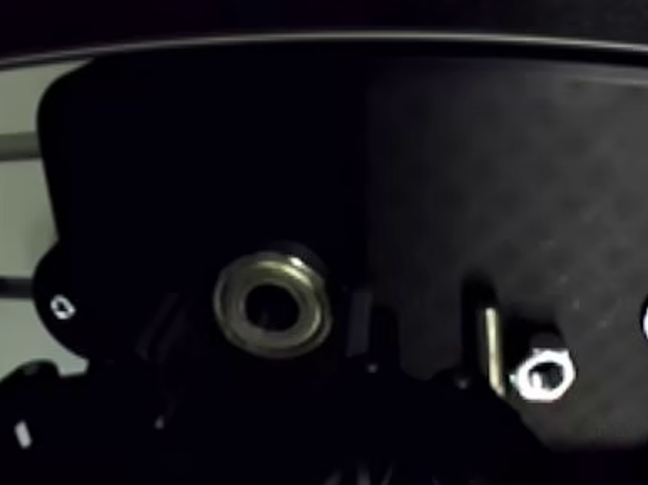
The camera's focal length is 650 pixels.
Estimate how far from the lens the short pin at (488, 335) is.

0.176 m

Need depth of the spot at (481, 333) from the camera.

0.177 m

Next, the distance between the short pin at (488, 335) and the spot at (426, 164).

0.051 m

Camera distance of the spot at (315, 270)?

0.175 m

